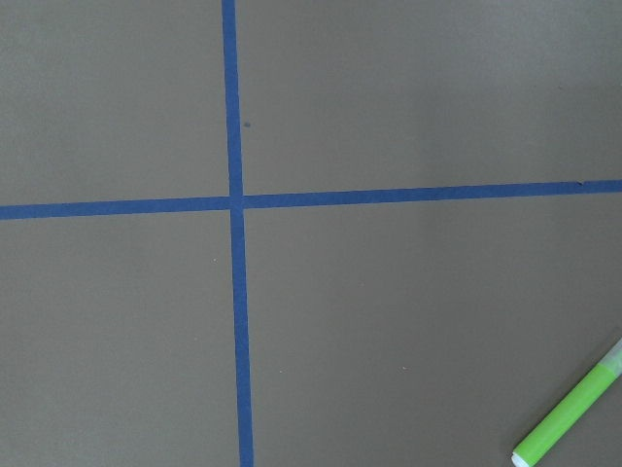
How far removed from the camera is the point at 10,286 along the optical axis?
329mm

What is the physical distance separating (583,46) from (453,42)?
108 mm

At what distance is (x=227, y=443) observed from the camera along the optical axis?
331 millimetres

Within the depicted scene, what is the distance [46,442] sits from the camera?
324 mm

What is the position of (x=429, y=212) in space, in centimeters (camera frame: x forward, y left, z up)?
(34.9, -9.1, 1.8)

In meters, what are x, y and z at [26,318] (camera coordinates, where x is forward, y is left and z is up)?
(0.328, 0.207, -0.061)

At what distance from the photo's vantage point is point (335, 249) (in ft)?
1.126

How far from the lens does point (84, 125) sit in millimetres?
338

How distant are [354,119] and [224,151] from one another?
10.2cm

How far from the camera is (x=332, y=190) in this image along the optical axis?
346 mm

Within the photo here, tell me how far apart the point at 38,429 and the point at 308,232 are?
0.243 meters

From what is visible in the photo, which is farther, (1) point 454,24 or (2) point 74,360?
(1) point 454,24

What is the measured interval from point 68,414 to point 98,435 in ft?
0.087

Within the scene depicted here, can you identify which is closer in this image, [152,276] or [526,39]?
[152,276]

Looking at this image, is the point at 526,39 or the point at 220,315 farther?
the point at 526,39

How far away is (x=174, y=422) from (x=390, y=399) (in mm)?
160

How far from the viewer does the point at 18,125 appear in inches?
13.21

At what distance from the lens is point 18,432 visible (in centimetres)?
32.4

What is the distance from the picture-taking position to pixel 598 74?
363 millimetres

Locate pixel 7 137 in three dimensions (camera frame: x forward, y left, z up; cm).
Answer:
(33.4, 22.6, 7.3)

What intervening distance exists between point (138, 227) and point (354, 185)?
16.5 cm
